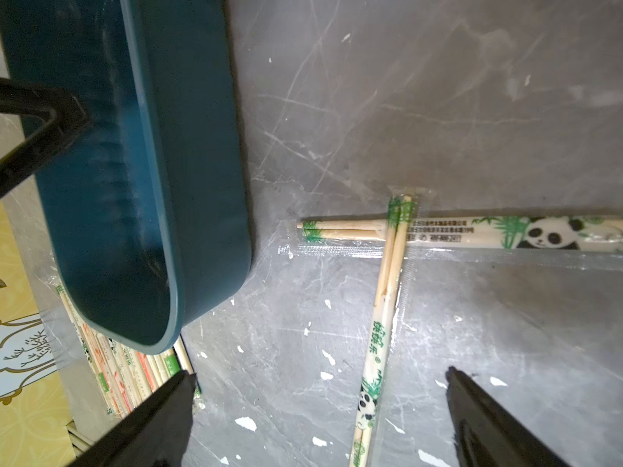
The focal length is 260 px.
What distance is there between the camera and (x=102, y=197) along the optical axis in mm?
212

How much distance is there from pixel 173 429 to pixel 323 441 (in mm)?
136

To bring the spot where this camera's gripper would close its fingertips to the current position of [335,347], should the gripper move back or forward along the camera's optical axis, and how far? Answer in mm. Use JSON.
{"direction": "forward", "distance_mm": 69}

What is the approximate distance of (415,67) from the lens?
11.6 centimetres

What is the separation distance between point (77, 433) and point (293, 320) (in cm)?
64.3

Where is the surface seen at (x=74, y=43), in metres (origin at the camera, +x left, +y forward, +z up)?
(0.167, 0.182, 0.124)

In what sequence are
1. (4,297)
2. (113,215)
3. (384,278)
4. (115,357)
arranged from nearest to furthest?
(384,278) → (113,215) → (115,357) → (4,297)

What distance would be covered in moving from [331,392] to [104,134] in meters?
0.25

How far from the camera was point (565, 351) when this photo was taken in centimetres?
10.8

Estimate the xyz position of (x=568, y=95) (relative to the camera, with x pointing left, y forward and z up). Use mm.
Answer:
(-92, 95, 46)

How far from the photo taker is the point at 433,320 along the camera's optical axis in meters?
0.13

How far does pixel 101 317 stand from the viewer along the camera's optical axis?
7.28 inches

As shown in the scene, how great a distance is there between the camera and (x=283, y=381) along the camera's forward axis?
193 millimetres

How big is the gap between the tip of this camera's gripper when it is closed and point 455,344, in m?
0.08

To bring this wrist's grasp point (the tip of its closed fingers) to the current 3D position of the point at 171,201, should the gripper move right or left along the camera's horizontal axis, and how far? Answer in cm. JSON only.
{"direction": "left", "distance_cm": 6.5}

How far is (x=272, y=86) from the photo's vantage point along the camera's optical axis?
5.99 inches

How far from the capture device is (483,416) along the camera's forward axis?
71mm

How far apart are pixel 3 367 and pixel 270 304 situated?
25.18 inches

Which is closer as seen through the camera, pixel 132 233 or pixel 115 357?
pixel 132 233

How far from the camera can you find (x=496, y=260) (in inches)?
4.50

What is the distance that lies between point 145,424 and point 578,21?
18.2 cm

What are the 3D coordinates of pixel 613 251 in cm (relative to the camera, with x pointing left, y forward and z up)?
(-10.9, 9.6, -0.6)

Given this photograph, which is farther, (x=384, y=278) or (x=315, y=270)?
(x=315, y=270)

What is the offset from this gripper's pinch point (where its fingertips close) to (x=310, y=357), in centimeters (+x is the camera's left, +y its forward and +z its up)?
(0.0, 8.1, -2.7)

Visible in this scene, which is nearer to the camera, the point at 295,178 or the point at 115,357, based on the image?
the point at 295,178

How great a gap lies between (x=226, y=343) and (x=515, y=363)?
7.64 inches

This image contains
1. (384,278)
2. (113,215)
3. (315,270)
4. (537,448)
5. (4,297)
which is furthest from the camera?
(4,297)
